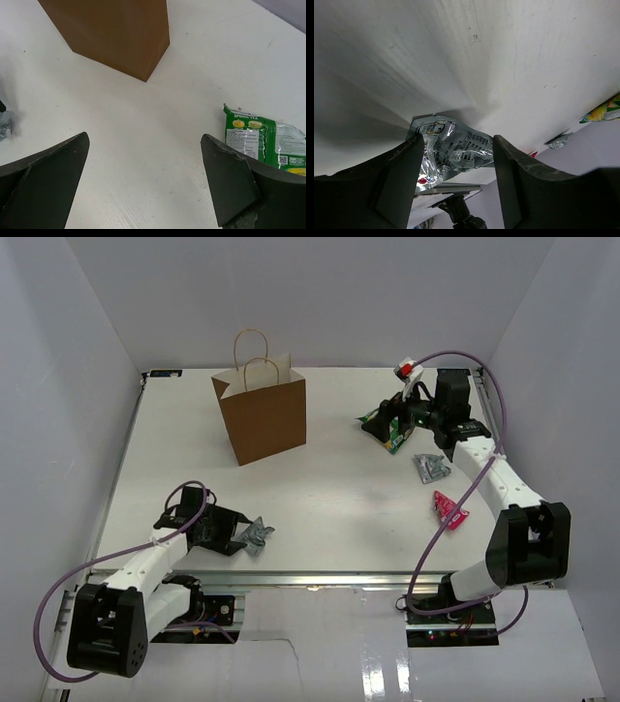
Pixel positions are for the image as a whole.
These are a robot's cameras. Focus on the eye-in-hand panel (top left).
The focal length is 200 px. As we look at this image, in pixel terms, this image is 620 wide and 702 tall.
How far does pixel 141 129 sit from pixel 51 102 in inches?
8.50

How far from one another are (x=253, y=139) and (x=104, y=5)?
0.284 meters

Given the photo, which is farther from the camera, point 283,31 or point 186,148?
point 283,31

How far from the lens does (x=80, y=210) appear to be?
0.342 metres

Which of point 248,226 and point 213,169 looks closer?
point 248,226

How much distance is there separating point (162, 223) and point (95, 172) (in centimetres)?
14.8

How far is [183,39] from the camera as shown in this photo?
441 millimetres

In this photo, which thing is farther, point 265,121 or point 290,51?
point 290,51

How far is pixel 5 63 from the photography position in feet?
1.627

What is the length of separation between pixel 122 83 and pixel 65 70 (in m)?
0.147

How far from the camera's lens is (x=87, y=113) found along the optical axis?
410 mm

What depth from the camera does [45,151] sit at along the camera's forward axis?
10.7cm

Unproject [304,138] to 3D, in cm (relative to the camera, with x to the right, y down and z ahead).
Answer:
(21.3, 3.4, 27.4)

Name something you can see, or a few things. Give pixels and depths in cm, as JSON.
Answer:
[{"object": "green-and-white packet", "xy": [266, 144], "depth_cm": 28.6}, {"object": "paper bag", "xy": [113, 28], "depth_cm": 30.2}]

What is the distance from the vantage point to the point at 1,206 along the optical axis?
0.065 metres

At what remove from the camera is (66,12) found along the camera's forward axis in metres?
0.335

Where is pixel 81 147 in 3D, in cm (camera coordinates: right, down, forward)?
(-4.9, 2.3, 13.6)

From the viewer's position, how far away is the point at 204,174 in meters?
0.335
